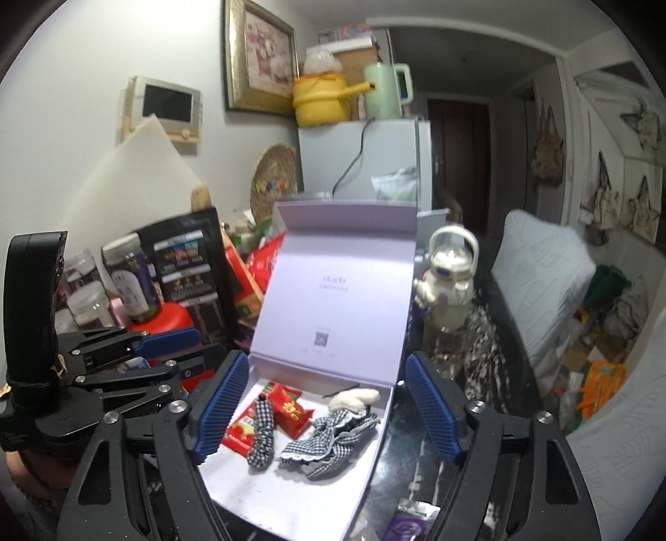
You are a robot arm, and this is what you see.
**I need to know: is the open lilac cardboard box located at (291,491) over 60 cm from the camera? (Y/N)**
N

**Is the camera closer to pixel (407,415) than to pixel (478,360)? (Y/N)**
Y

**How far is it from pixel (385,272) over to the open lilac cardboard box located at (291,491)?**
That's roughly 32.0 cm.

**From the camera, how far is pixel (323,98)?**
It's 75.5 cm away.

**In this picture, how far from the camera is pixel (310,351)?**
It's roughly 35.2 cm from the lens.

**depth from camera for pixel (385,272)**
I'd estimate 36.2 cm.

